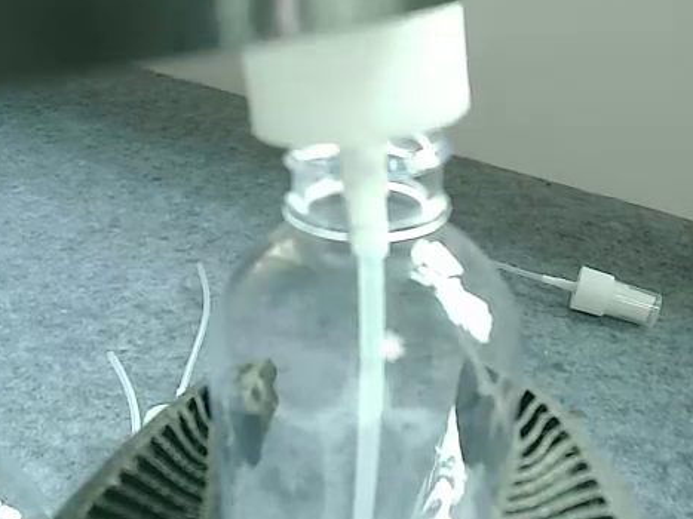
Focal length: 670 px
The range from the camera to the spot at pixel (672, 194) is 43.8 centimeters.
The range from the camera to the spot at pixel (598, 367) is 31.7 centimeters.
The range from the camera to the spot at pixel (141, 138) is 50.6 centimeters.
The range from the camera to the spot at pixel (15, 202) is 42.0 centimeters.
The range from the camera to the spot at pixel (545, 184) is 46.8 centimeters.
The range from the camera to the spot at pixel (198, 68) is 60.0 centimeters.
